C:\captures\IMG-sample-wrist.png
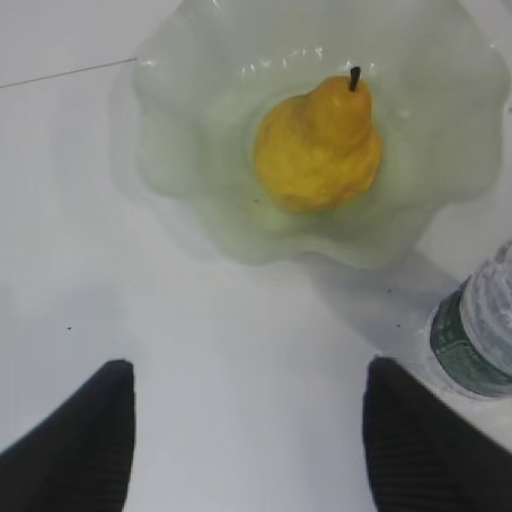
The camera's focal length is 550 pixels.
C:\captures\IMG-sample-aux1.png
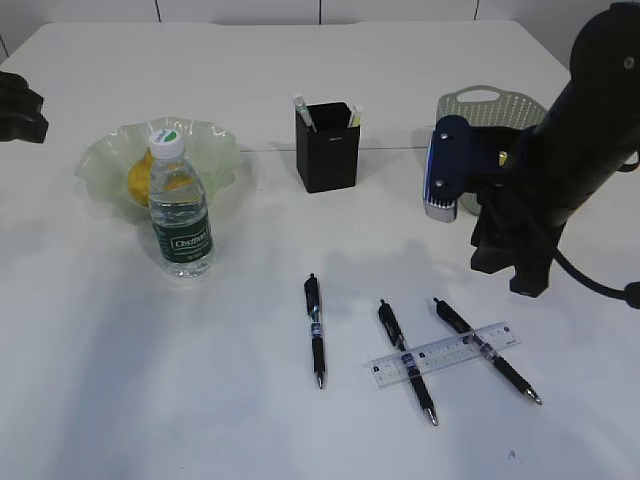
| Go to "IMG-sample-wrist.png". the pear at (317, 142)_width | 7.2 centimetres |
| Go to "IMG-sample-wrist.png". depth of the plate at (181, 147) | 34.6 centimetres |
